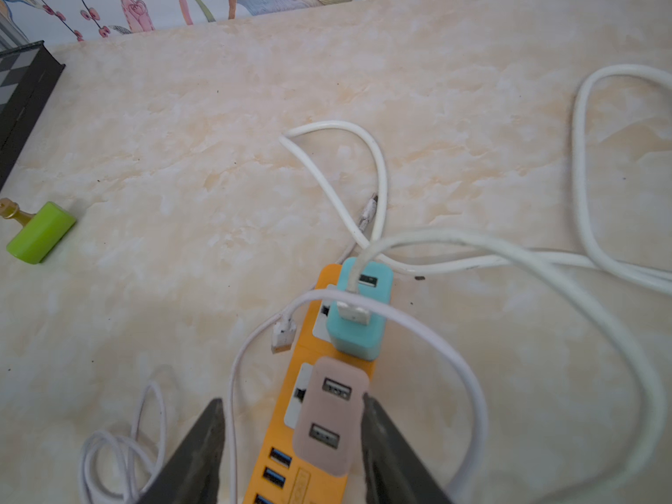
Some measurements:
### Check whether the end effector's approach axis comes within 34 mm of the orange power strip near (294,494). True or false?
False.

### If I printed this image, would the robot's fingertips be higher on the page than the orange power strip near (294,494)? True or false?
True.

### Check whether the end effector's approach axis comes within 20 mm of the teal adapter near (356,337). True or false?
False.

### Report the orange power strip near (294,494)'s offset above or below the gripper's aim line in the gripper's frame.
77 mm down.

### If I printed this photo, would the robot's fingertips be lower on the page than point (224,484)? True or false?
False.

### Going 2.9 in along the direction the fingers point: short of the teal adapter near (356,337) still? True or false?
False.

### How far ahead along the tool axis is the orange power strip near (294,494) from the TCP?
About 18 mm.

